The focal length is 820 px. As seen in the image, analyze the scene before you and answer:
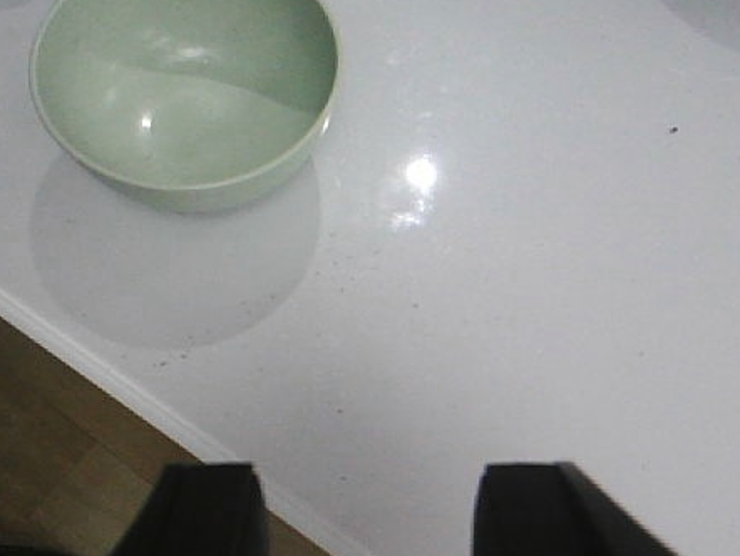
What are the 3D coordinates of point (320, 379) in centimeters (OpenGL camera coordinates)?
(-2.2, -4.5, -36.2)

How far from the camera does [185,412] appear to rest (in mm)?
352

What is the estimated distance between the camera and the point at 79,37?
0.377m

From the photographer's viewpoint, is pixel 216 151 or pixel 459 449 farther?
pixel 216 151

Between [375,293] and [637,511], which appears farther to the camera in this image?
[375,293]

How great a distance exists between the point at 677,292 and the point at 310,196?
0.586 feet

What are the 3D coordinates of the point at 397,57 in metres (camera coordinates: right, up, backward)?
(0.015, 0.116, -0.442)

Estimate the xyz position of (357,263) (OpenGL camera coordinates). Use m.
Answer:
(-0.006, 0.007, -0.387)

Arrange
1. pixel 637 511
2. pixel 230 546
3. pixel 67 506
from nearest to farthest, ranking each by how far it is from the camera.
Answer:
1. pixel 230 546
2. pixel 637 511
3. pixel 67 506

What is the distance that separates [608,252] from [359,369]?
134mm

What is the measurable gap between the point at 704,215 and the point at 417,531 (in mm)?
210

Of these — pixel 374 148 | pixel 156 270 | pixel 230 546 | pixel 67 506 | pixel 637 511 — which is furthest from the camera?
pixel 67 506

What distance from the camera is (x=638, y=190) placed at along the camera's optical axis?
41.4 centimetres

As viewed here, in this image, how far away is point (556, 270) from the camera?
39.2cm

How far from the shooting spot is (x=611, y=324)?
1.252 feet

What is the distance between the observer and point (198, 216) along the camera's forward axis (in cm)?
39.3

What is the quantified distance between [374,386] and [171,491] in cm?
26.3

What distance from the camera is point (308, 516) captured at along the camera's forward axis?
1.103 ft

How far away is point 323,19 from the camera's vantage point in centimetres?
36.7

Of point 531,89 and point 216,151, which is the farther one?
point 531,89

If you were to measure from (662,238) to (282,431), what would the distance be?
0.668 feet

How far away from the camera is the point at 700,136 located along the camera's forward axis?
1.411 feet

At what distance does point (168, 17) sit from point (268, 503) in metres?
0.234
